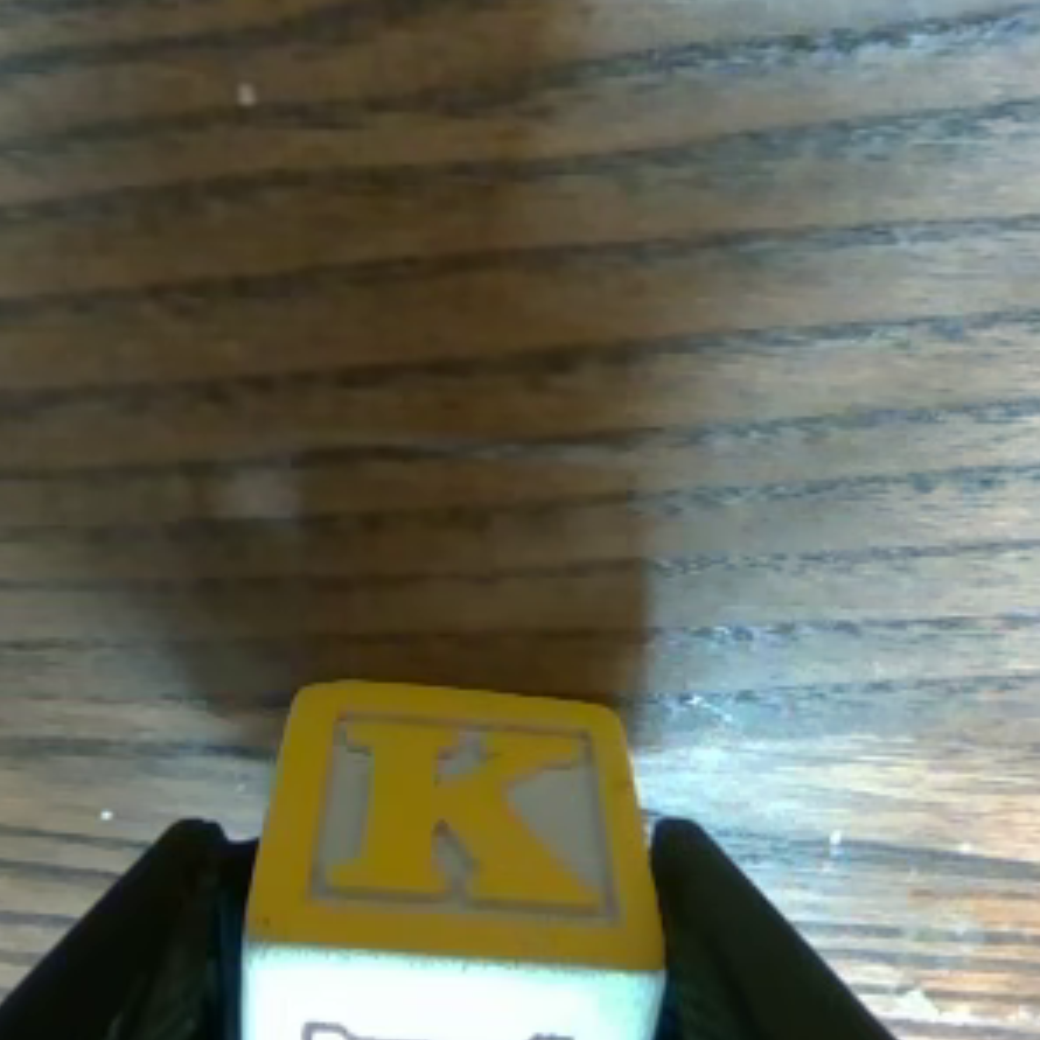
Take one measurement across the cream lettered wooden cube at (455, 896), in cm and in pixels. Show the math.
Real size ≈ 2.8 cm
Edges: (250, 896), (653, 896)
Size in the image = 653 - 250 = 403 px
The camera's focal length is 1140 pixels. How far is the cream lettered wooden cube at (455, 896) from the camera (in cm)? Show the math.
Depth = focal length * real size / size in the image = 1140 * 2.8 / 403 = 7.9 cm
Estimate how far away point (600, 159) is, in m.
0.084
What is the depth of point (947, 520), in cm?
9.4
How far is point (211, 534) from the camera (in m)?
0.099
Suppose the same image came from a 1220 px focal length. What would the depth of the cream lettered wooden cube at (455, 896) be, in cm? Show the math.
Depth = focal length * real size / size in the image = 1220 * 2.8 / 403 = 8.5 cm
